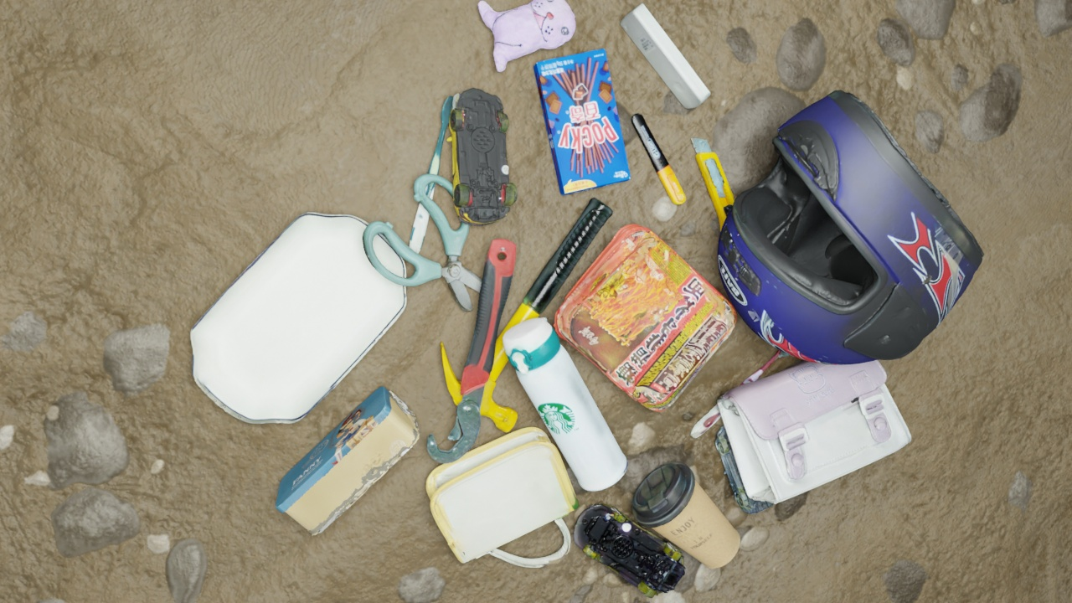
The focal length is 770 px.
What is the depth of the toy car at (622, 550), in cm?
97.6
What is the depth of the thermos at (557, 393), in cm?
90.3
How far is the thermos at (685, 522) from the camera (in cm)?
96.4
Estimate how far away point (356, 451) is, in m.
0.850
